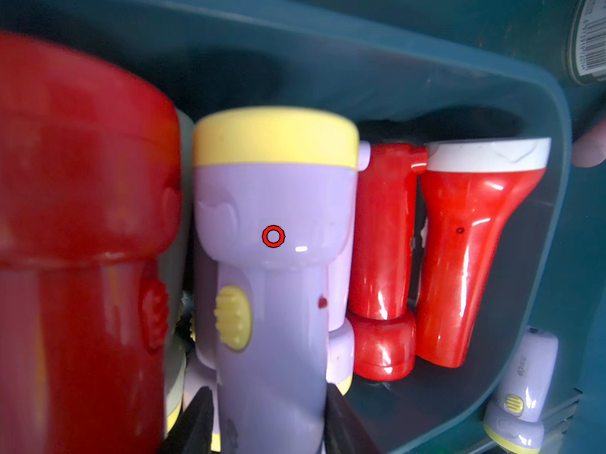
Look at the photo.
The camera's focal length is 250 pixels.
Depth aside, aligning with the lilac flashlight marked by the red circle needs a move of 0.1 centimeters right and 6.0 centimeters up.
